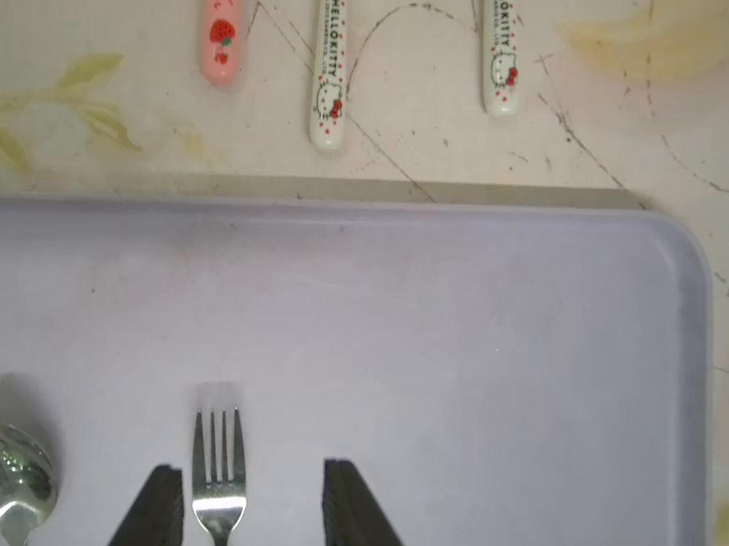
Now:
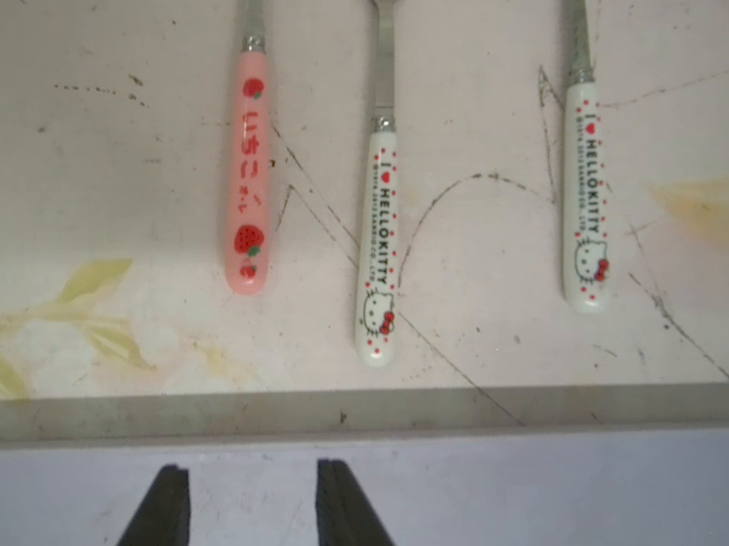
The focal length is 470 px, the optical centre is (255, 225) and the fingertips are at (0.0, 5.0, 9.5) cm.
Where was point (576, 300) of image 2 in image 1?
[492, 108]
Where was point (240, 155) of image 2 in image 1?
out of view
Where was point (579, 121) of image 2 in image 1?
out of view
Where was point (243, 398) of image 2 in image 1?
[215, 178]
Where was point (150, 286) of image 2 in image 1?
[138, 80]
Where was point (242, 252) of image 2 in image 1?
[216, 41]
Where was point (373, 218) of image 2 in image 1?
[325, 23]
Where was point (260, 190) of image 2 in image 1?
out of view
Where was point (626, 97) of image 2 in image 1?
out of view
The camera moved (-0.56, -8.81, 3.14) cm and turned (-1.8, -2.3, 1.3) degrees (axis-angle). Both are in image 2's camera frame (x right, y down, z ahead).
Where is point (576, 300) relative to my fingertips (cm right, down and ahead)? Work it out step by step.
In image 1: (492, 108)
Lens distortion: small
Without the rotation = (492, 108) rotated by (1.8, 2.3, -1.3) degrees = (515, 84)
Parallax in y = 84 − 300 = -216 px
Pixels from centre = 84 − 225 = -141 px
Depth = (focal length × move down − pixels from centre × move ahead) ÷ parallax = (470 × (-8.81) − (-141) × 3.14) ÷ (-216) = (-4140.7 − (-442.74)) ÷ (-216) = -3697.96 ÷ (-216) = 17.1 cm
Right of the camera = (x − centre x) × depth ÷ focal length = (576 − 255) × 17.1 ÷ 470 = 11.7 cm
Down from the camera = (y − centre y) × depth ÷ focal length = (300 − 225) × 17.1 ÷ 470 = 2.7 cm
From the fingertips = (right, down, depth) − fingertips = (11.7, 2.7, 17.1) − (0.0, 5.0, 9.5) = (11.7, -2.3, 7.6) cm
Between the fingers? no
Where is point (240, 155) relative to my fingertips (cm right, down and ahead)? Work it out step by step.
In image 1: out of view, so can't triangulate
Depth by eye ≈ 16.8 cm
Right of the camera ≈ -0.5 cm
Down from the camera ≈ -2.3 cm
From the fingertips = (right, down, depth) − fingertips = (-0.5, -2.3, 16.8) − (0.0, 5.0, 9.5) = (-0.5, -7.3, 7.3) cm
Between the fingers? no
